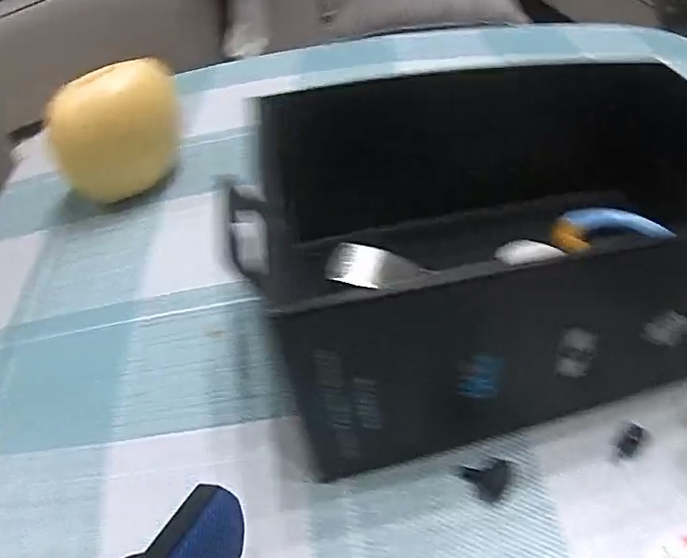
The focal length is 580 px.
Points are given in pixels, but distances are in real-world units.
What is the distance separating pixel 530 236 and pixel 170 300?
0.156m

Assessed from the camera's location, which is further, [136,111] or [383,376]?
[136,111]

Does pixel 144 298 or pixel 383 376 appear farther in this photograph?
pixel 144 298

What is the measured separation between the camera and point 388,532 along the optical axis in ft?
0.509

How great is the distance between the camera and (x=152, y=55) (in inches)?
48.40

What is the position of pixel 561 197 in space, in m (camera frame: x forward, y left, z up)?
(0.257, -0.100, 0.040)

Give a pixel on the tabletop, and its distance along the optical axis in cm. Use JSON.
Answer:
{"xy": [111, 444], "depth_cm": 19.1}

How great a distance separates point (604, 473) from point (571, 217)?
0.379 ft

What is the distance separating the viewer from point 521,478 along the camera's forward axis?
16.1cm

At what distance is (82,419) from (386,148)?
15.7cm

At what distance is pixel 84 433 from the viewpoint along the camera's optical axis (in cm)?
19.7

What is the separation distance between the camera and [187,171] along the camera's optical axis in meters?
0.323

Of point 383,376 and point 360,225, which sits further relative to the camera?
point 360,225

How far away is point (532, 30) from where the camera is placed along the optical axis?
1.498 feet

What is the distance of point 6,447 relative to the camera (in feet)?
0.642

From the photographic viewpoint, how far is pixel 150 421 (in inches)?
7.76

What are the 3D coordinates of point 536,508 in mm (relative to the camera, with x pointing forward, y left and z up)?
(153, -54, -67)

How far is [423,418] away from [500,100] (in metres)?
0.135
